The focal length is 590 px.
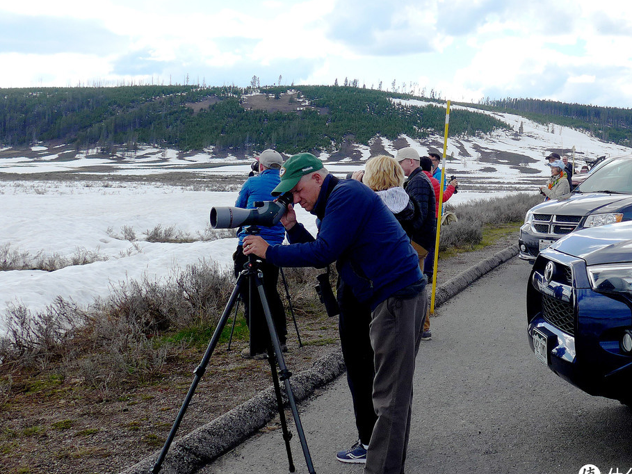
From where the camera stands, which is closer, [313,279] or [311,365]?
[311,365]

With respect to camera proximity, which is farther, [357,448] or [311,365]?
[311,365]

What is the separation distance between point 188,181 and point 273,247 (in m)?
52.7

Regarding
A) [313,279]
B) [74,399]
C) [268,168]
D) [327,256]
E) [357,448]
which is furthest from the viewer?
[313,279]

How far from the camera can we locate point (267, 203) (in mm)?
3320

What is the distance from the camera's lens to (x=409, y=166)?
5996mm

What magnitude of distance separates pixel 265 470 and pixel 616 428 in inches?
92.5

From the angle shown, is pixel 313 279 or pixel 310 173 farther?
pixel 313 279

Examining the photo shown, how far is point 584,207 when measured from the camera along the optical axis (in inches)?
344

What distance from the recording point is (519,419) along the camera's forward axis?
13.6ft

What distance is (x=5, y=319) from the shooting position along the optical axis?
270 inches

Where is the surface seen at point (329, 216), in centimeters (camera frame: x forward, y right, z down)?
(312, 7, -11)

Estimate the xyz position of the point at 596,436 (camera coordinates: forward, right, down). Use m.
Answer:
(3.81, 1.83, 1.31)

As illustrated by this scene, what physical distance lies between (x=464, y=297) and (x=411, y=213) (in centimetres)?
370

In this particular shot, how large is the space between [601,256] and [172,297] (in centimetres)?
492

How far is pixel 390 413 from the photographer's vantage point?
3.18 meters

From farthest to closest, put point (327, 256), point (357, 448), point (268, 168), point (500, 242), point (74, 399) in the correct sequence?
1. point (500, 242)
2. point (268, 168)
3. point (74, 399)
4. point (357, 448)
5. point (327, 256)

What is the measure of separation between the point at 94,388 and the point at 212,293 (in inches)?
106

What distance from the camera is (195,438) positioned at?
12.3 feet

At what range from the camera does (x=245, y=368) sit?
5.42m

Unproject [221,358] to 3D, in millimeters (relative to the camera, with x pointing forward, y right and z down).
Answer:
(5736, -924, 1193)

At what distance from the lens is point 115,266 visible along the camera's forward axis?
34.8ft

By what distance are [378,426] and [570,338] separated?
4.03 ft
